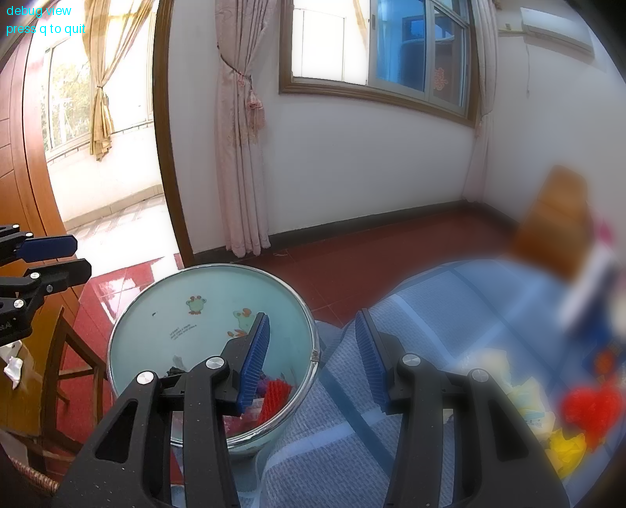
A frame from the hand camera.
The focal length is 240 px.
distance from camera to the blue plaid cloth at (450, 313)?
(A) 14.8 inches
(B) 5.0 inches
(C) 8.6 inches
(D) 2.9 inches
(C) 8.6 inches
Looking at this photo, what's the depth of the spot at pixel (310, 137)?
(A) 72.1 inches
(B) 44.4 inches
(B) 44.4 inches
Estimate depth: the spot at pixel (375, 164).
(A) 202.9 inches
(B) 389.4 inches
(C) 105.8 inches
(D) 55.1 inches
(D) 55.1 inches
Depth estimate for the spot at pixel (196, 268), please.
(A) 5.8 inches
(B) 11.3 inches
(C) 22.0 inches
(B) 11.3 inches
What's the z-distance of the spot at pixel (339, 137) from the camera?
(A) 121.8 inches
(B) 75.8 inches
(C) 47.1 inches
(C) 47.1 inches
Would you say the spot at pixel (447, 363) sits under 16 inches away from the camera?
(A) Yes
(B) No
(A) Yes
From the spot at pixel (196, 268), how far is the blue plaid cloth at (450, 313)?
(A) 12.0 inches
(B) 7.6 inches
(A) 12.0 inches
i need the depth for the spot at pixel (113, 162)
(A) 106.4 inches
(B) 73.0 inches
(B) 73.0 inches
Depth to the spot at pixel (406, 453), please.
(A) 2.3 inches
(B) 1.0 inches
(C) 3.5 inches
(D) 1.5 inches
(D) 1.5 inches
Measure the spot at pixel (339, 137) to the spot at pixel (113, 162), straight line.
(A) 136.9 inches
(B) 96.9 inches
(B) 96.9 inches
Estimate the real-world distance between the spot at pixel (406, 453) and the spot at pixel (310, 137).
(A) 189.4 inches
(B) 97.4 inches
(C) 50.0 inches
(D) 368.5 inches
(C) 50.0 inches
